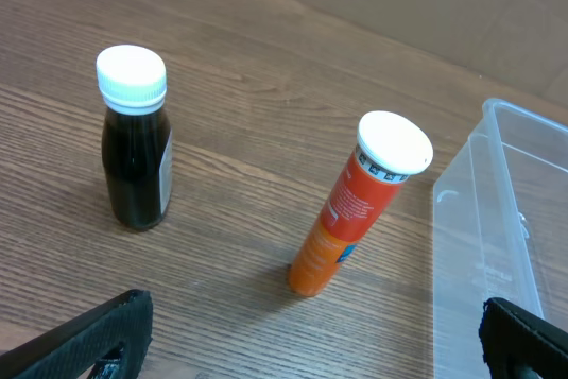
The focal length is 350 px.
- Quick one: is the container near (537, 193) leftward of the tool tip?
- no
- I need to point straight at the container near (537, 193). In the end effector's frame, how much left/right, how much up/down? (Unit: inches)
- Right: 8.9 in; down: 3.4 in.
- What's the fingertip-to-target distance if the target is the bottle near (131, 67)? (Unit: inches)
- Roughly 5.5 in.
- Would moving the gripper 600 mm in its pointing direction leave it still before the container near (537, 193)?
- no
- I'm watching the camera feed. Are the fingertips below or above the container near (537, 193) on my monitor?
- Below.
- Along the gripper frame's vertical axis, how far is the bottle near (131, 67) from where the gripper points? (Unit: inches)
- Up: 2.1 in.
